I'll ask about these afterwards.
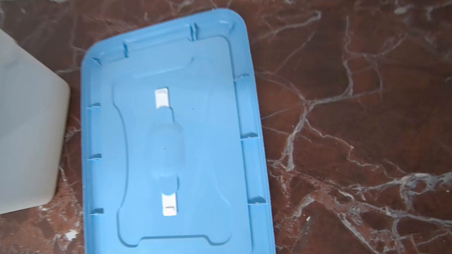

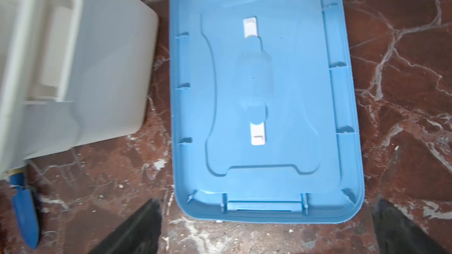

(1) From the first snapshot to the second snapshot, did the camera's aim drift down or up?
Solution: down
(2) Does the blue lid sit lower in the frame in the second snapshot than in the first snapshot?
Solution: no
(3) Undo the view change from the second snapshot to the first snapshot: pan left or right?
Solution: left
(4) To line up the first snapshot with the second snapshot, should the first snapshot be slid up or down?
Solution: up
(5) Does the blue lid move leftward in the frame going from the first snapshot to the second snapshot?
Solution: no
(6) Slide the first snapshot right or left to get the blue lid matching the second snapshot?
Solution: right
